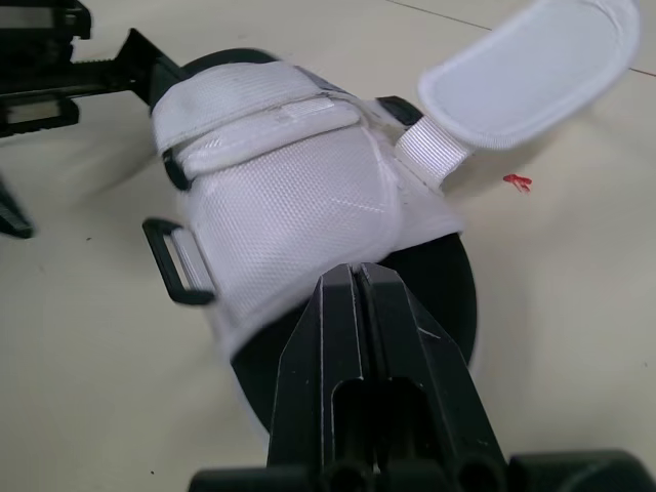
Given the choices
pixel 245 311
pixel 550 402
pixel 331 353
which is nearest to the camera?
pixel 331 353

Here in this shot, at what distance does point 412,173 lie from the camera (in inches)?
5.55

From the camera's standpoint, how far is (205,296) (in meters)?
0.11

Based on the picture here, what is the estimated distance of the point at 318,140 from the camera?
0.13 metres

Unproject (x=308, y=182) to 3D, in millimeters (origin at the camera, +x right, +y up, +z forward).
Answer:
(-7, 20, 122)

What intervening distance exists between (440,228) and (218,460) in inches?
4.20

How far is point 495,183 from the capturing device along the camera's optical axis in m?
0.20

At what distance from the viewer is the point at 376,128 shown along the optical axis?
14.9 cm

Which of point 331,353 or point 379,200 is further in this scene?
point 379,200

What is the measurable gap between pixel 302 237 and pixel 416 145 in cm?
5.8

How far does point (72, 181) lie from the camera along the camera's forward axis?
0.23 metres

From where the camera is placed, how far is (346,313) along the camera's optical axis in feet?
0.24

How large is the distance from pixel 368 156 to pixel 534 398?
0.333 ft

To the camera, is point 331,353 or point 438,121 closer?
point 331,353

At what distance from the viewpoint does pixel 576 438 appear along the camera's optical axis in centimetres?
13.1

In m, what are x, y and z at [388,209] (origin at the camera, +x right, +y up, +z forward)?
(0.018, 0.012, 0.123)

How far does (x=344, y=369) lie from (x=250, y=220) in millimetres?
66

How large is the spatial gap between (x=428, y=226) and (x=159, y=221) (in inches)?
3.33

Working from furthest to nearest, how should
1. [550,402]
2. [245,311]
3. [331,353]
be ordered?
[550,402] → [245,311] → [331,353]

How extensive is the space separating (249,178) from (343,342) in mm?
73

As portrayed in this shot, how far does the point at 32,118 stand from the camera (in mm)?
166

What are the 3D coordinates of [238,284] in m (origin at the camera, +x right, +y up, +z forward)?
(-0.026, -0.010, 0.111)

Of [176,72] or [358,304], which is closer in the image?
[358,304]
